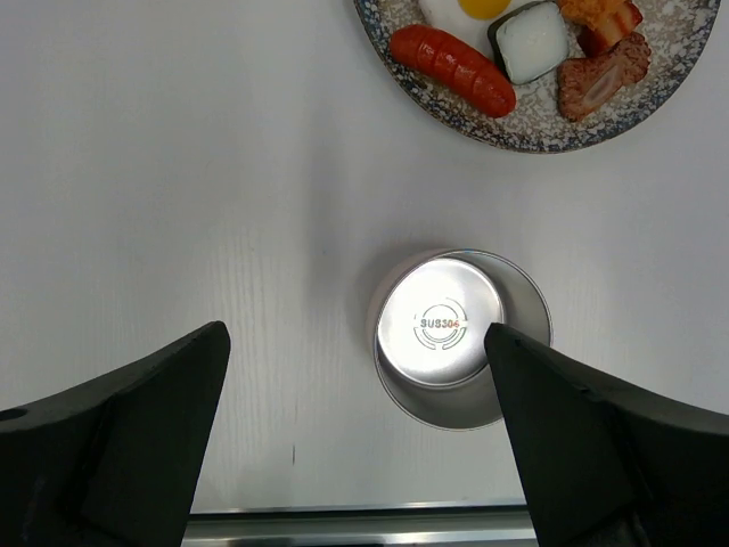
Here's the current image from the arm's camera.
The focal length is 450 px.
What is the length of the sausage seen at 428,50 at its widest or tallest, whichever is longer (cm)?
9.2 centimetres
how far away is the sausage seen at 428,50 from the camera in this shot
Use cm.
28.7 centimetres
